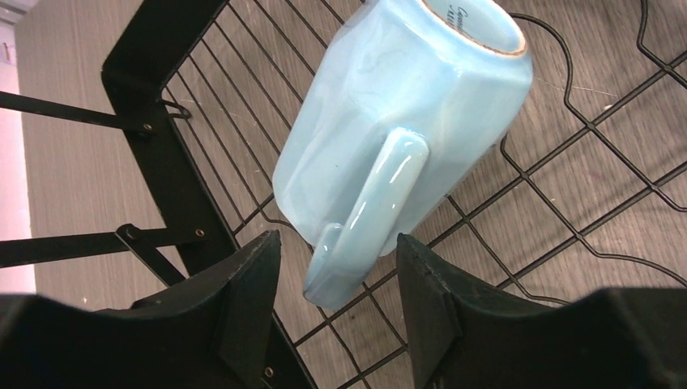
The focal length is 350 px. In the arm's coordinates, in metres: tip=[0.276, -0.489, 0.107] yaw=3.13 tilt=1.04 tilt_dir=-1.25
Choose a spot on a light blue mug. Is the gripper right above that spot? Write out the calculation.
Light blue mug: pixel (418, 91)
Where the gripper would land: (337, 238)
Error right in the image ≈ 0.045 m
Error up in the image ≈ 0.047 m
Image right, in the arm's axes = (cos(yaw), sin(yaw)) = (cos(3.13), sin(3.13)) = (-1.000, 0.012)
Image up, in the arm's axes = (-sin(yaw), cos(yaw)) = (-0.012, -1.000)
Move = error right × image right + error up × image up = 0.045 × (-1.000, 0.012) + 0.047 × (-0.012, -1.000) = (-0.046, -0.046) m
Goal = tip + move = (0.276, -0.489) + (-0.046, -0.046) = (0.230, -0.535) m
Length of the move = √((-0.046)² + (-0.046)²) = 0.065 m
Lined up (within 0.02 m)? 0.065 ≥ 0.02, so no
